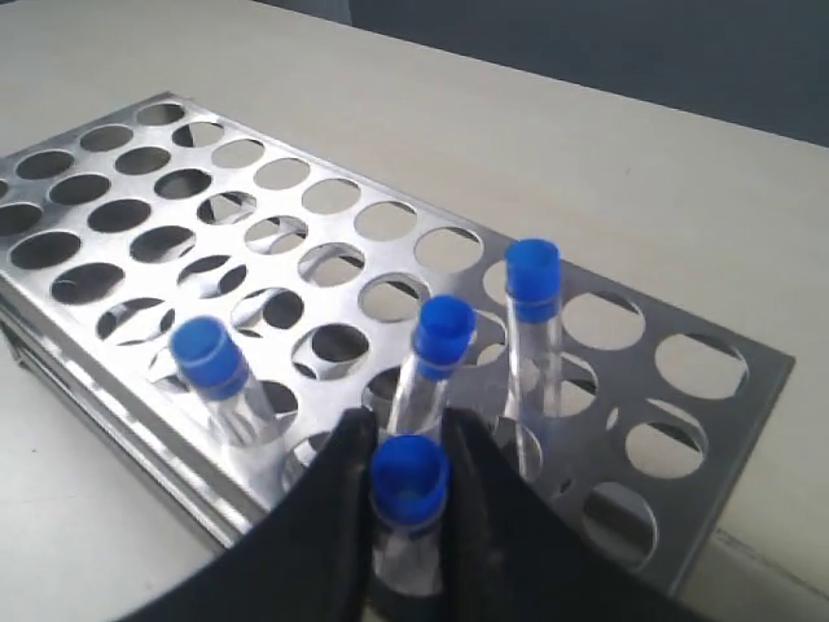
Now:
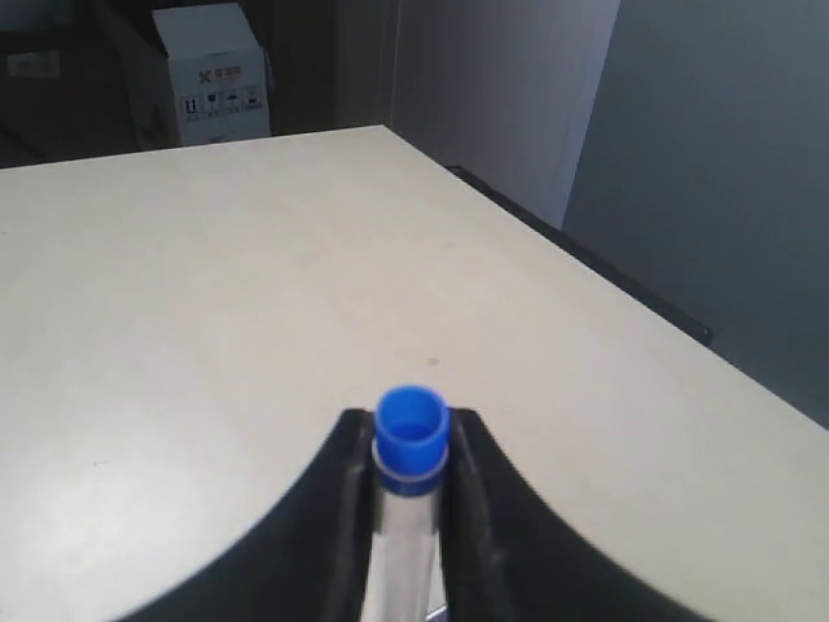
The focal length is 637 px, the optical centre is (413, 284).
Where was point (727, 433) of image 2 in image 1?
[435, 85]
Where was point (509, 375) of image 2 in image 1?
[261, 93]
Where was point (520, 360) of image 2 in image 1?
[270, 84]
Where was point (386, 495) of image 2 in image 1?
moved
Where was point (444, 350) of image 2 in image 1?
[204, 91]
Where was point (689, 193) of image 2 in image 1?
out of view
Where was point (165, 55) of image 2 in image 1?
out of view
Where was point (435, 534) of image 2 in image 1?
moved
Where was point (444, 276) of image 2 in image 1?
[203, 52]
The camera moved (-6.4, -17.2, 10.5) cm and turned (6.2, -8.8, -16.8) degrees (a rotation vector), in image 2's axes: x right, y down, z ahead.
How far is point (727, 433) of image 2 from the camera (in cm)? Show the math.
Same point in image 1: (435, 85)
Lens distortion: small
With the camera's turn undone = (435, 85) rotated by (-6.2, 8.8, 16.8) degrees = (578, 183)
Disparity in y = 183 - 433 = -250 px
Pixels from centre = 183 - 284 = -101 px
Depth = (focal length * move down - pixels from centre * move ahead) / disparity = (637 * (-17.2) - (-101) * 10.5) / (-250) = (-10956.4 - (-1060.5)) / (-250) = -9895.9 / (-250) = 39.6 cm
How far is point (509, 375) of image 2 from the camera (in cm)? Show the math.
Same point in image 1: (261, 93)
Lens distortion: small
With the camera's turn undone = (261, 93) rotated by (-6.2, 8.8, 16.8) degrees = (412, 148)
Disparity in y = 148 - 375 = -227 px
Pixels from centre = 148 - 284 = -136 px
Depth = (focal length * move down - pixels from centre * move ahead) / disparity = (637 * (-17.2) - (-136) * 10.5) / (-227) = (-10956.4 - (-1428)) / (-227) = -9528.4 / (-227) = 42.0 cm
